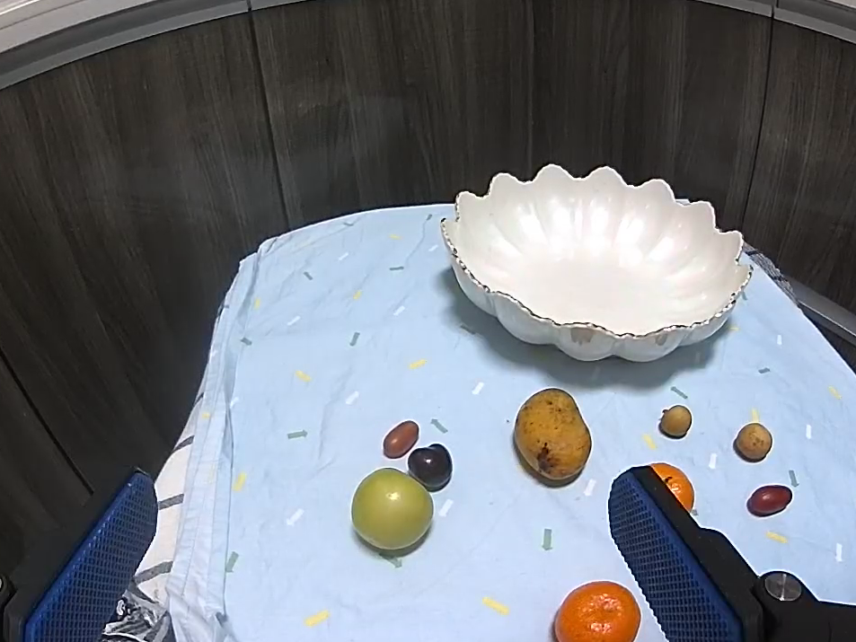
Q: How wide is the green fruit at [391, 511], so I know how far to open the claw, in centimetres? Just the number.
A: 4.6
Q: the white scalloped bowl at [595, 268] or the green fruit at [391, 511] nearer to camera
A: green fruit
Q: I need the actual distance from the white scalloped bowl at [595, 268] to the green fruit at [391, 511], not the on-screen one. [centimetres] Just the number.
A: 35.0
